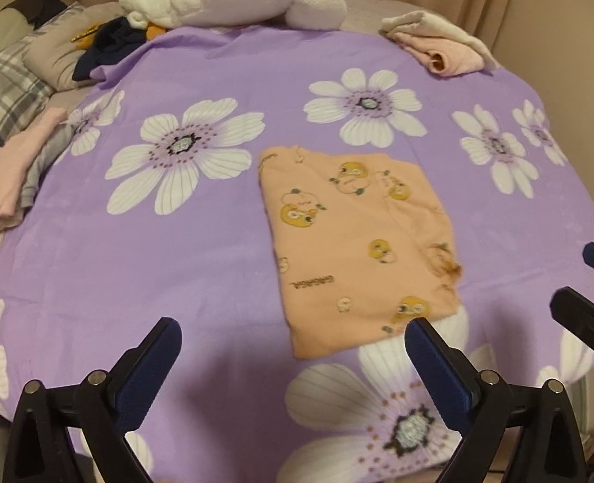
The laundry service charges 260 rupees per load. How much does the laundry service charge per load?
260 rupees
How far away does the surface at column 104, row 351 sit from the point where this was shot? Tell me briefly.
21.0 centimetres, roughly.
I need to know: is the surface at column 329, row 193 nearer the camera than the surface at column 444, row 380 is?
no
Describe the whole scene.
A purple sheet with large white flowers is spread out, and a folded peach cloth with a cartoon print rests on it. More fabrics and folded clothes are piled around the edges, with a white plush-looking object at the back. Dark gripper fingers reach in from the bottom of the view.
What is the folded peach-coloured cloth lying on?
A purple floral sheet
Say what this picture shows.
A folded peach cloth with a cartoon print lies on a purple sheet with white flowers, with dark gripper fingers in the foreground.
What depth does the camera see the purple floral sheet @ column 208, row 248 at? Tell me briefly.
Maybe 28.1 centimetres.
